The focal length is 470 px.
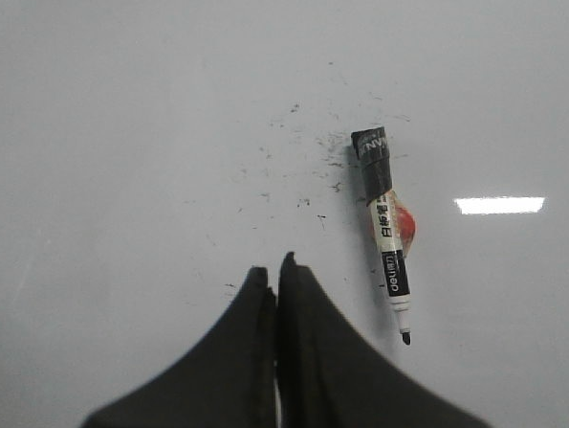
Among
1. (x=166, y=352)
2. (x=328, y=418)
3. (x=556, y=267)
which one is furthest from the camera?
(x=166, y=352)

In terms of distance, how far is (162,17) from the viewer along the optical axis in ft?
1.14

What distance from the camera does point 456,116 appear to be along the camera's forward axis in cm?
32.1

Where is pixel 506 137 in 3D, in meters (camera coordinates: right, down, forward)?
(0.149, -0.052, 0.317)

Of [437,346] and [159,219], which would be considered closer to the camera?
[437,346]

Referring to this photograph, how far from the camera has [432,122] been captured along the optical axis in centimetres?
32.2

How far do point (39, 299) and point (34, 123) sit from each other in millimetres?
131

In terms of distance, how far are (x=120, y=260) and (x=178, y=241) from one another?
4.5 cm

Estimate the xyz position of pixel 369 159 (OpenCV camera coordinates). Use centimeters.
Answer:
(5.4, -3.5, 29.8)

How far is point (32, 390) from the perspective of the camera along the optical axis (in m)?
0.34

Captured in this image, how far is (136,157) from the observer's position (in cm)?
34.5

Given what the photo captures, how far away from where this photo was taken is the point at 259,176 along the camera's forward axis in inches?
13.14

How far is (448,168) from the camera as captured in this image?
12.59 inches

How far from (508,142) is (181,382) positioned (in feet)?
1.00

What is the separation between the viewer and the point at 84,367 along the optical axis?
0.34 meters

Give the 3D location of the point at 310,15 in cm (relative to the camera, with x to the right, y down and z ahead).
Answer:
(1.9, -14.3, 33.4)

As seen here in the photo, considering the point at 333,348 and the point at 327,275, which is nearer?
the point at 333,348

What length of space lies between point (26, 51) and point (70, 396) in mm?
261

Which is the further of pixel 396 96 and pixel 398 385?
pixel 396 96

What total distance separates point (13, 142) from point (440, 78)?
319mm

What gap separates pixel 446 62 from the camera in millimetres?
323

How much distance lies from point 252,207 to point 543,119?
205mm

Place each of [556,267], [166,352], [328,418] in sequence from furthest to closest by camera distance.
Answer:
[166,352]
[556,267]
[328,418]
